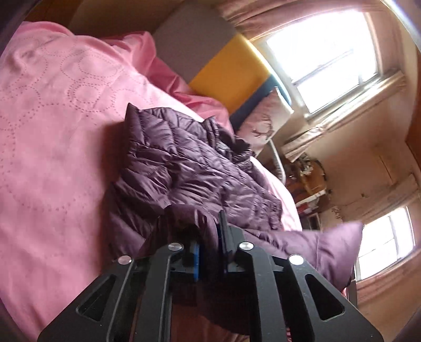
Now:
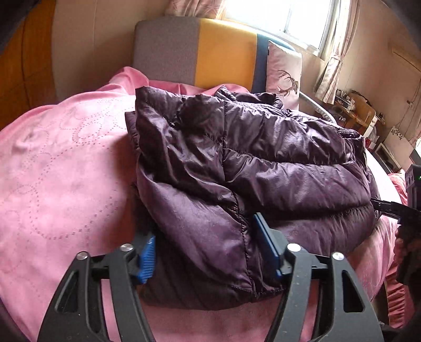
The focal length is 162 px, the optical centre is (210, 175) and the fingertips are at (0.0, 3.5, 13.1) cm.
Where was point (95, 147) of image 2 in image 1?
[86, 121]
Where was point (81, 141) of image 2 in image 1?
[75, 103]
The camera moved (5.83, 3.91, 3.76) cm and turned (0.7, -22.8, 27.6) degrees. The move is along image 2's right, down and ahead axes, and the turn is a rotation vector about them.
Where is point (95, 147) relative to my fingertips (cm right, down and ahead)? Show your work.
Match in image 1: (86, 121)
Lens distortion: too large to triangulate
Depth ~ 19.7 cm
Right of the camera ~ -17.5 cm
Down from the camera ~ -4.3 cm
From the fingertips = (right, down, depth) - fingertips = (-17.5, -4.3, 19.7) - (0.0, 3.5, 13.1) = (-17.5, -7.8, 6.6) cm
Is that point where the fingertips would close? no
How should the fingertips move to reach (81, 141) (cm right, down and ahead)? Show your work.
Match in image 1: (75, 103)
Lens distortion: too large to triangulate
Depth ~ 20.2 cm
Right of the camera ~ -21.5 cm
Down from the camera ~ -5.7 cm
From the fingertips = (right, down, depth) - fingertips = (-21.5, -5.7, 20.2) - (0.0, 3.5, 13.1) = (-21.5, -9.2, 7.1) cm
Is that point where the fingertips would close? no
